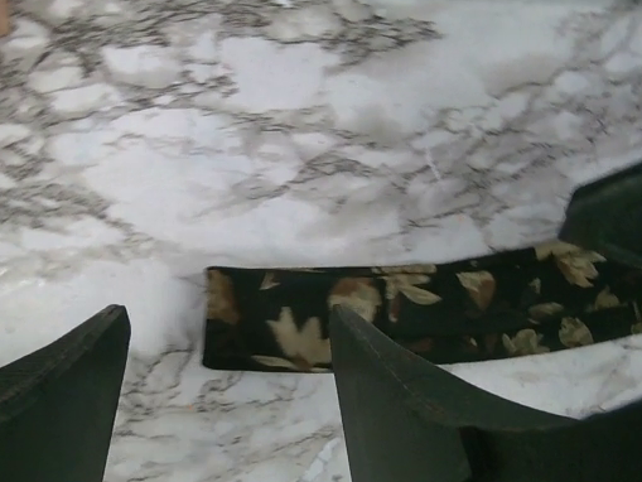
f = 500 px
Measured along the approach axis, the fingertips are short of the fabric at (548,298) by 0.067 m.
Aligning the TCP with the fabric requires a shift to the right.
